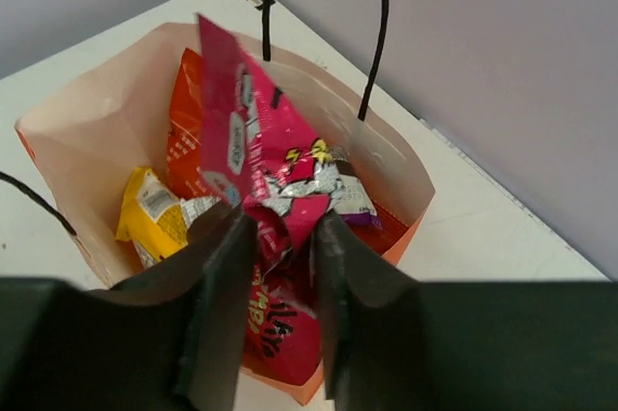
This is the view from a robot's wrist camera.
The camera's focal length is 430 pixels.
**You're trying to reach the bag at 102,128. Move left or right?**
Left.

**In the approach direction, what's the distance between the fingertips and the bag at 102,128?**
0.107 m along the approach axis.

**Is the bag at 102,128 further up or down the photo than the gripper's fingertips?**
The bag at 102,128 is further up in the photo.

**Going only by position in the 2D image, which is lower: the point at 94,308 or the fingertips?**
In the 2D image, the point at 94,308 appears lower than the fingertips.

